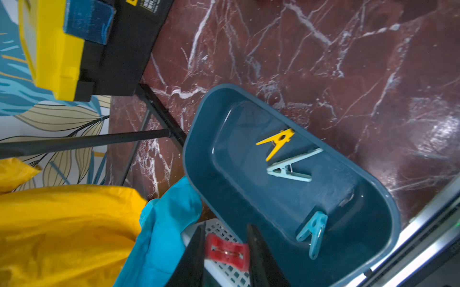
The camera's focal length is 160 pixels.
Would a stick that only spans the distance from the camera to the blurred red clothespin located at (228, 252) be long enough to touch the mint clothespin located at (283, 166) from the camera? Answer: No.
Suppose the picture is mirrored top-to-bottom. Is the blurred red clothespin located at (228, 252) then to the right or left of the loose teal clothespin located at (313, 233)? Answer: Left.
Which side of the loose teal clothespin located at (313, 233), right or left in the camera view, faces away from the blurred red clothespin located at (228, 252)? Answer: Right.
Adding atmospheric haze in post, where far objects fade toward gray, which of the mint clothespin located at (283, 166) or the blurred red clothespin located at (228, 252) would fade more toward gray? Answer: The mint clothespin.
